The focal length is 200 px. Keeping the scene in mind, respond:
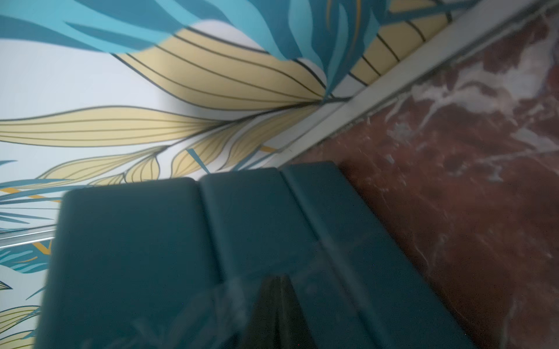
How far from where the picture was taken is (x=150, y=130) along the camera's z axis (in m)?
0.210

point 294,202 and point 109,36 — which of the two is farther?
point 294,202

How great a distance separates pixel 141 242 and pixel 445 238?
20.9 centimetres

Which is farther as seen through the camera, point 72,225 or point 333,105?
point 333,105

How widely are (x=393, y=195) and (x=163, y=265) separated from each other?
0.185m

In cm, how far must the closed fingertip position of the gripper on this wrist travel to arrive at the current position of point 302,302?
3.4

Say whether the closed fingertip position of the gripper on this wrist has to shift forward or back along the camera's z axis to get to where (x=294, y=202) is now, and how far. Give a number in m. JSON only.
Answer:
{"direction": "forward", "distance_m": 0.068}

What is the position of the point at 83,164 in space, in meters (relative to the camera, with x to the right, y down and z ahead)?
(-0.246, -0.009, 0.253)

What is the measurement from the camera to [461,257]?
0.459 feet

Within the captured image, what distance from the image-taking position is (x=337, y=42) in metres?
0.148

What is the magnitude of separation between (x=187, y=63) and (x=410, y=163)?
18.8 centimetres

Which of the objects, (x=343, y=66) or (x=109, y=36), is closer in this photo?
(x=109, y=36)

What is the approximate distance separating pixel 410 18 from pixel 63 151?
34.8cm

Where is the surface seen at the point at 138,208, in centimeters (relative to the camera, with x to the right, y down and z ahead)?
(-8.6, 2.2, 12.4)

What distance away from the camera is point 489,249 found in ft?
0.419

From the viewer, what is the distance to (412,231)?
16.7cm

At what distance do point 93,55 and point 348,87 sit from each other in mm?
205

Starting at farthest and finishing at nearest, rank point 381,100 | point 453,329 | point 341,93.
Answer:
point 341,93 > point 381,100 > point 453,329

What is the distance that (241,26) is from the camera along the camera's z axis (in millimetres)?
121

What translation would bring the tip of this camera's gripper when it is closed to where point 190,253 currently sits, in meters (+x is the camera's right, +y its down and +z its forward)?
(-0.051, -0.005, 0.022)

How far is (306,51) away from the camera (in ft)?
0.492

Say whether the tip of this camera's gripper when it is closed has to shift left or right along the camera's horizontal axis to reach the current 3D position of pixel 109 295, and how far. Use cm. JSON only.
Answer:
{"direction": "left", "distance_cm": 8.1}

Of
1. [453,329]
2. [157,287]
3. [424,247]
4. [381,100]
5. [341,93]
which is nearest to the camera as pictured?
[157,287]

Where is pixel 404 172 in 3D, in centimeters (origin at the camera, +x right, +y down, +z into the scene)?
(11.2, 0.0, 16.9)

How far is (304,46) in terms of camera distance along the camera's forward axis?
0.145 meters

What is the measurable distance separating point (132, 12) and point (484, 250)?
0.250 meters

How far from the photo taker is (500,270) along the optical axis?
0.125 metres
